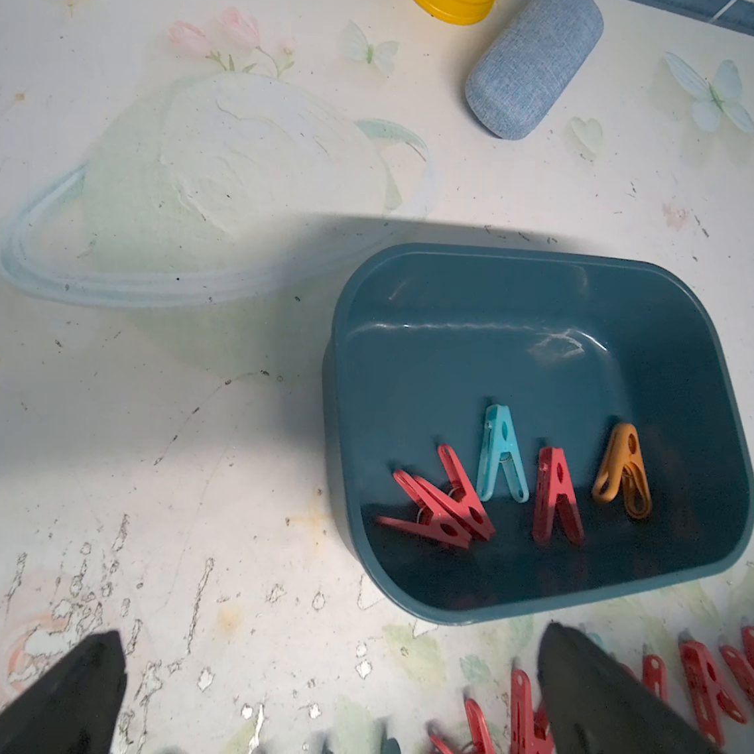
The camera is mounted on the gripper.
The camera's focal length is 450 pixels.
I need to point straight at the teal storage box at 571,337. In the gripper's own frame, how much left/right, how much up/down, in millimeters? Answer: It's 172 mm right and 29 mm down.
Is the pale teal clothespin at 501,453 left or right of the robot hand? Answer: The answer is right.
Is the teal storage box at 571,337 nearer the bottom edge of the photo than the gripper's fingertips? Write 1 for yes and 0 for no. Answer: 0.
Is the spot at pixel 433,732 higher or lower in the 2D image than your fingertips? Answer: The spot at pixel 433,732 is lower in the 2D image.
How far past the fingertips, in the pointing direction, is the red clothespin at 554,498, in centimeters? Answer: About 15.1 cm along the axis.
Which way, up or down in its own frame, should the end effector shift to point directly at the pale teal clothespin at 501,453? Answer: The gripper should go down.
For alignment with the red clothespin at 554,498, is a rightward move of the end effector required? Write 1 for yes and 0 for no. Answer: 1
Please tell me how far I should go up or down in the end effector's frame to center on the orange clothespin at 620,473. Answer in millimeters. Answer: Move the gripper 91 mm down.
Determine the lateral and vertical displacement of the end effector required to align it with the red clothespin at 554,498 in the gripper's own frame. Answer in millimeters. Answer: It's 137 mm right and 95 mm down in the gripper's frame.
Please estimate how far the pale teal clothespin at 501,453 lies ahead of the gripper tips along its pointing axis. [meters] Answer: 0.169 m or so.
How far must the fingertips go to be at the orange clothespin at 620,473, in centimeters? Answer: 26.9 cm in a straight line.
